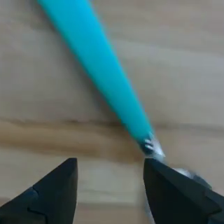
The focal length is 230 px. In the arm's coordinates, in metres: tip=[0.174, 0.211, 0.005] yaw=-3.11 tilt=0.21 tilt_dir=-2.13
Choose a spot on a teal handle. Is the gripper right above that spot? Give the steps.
Teal handle: at (96, 69)
Where the gripper would land: (106, 158)
Gap right in the picture: about -0.008 m
Gap up in the picture: about 0.045 m
Picture right, in the arm's axes = (cos(yaw), sin(yaw)) = (cos(-3.11), sin(-3.11)) = (-1.000, -0.032)
Picture up, in the arm's axes = (-sin(yaw), cos(yaw)) = (0.032, -1.000)
Move = gap right * picture right + gap up * picture up = -0.008 * (-1.000, -0.032) + 0.045 * (0.032, -1.000) = (0.009, -0.045) m
Target = tip + move = (0.174, 0.211) + (0.009, -0.045) = (0.183, 0.166) m
Length of the move = sqrt(0.009^2 + (-0.045)^2) = 0.046 m
Lined up (within 0.02 m)? 0.046 >= 0.02, so no
